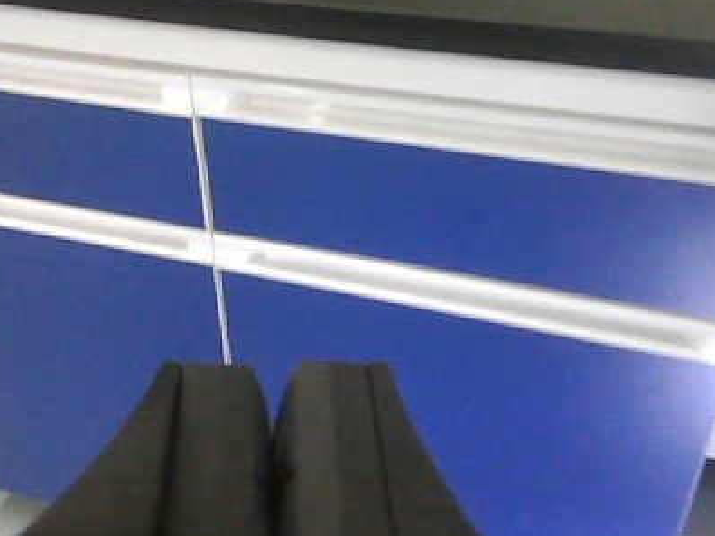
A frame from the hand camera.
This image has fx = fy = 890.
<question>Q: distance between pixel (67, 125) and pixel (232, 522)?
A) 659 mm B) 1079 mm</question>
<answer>A) 659 mm</answer>
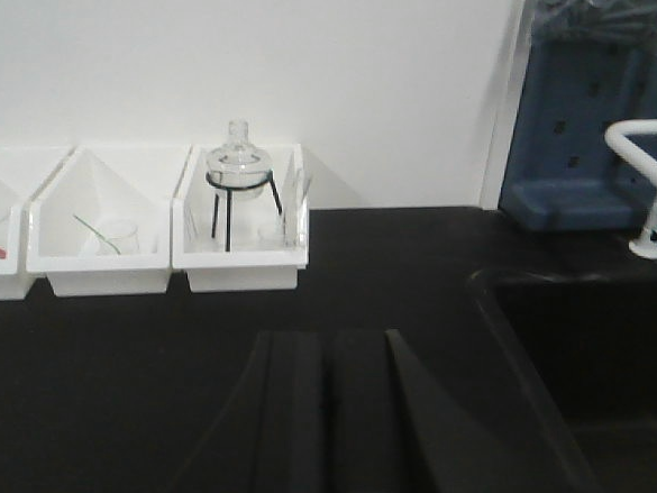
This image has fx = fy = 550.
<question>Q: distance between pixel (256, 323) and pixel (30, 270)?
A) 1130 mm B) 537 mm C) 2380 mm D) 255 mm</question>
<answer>D) 255 mm</answer>
